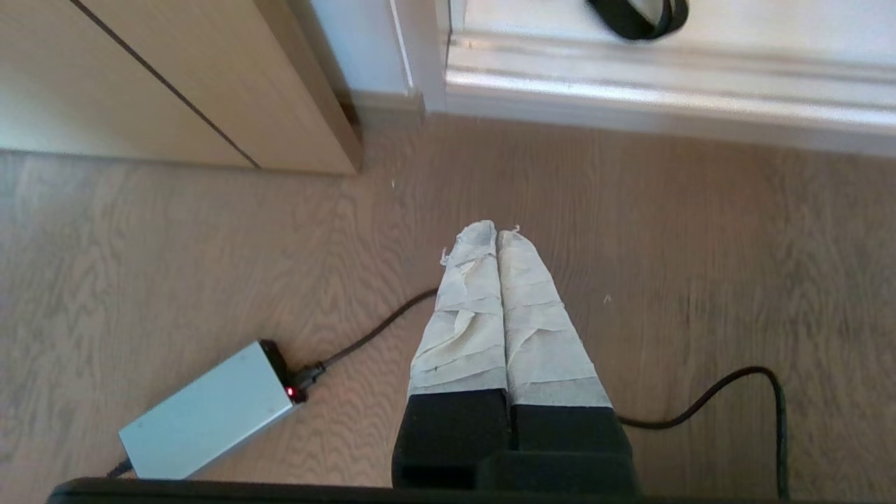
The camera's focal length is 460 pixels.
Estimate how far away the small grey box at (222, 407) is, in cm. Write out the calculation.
Actual size ~ 22.7 cm
Edge pixels: (132, 465), (276, 374)
Apparent size = sqrt((276 - 132)**2 + (465 - 374)**2) = 170 px
Distance = focal length * actual size / apparent size = 460 * 22.7 / 170 = 61.4 cm
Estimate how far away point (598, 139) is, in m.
0.724
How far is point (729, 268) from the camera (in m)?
0.673
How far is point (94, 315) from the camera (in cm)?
70.6
